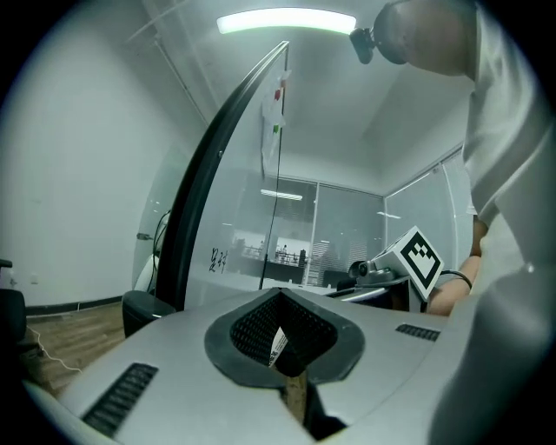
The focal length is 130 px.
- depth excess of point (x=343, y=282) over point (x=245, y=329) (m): 1.06
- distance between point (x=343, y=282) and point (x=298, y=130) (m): 2.66
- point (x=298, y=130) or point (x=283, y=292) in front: point (x=283, y=292)
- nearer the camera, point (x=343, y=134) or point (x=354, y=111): point (x=354, y=111)
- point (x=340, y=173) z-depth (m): 2.05
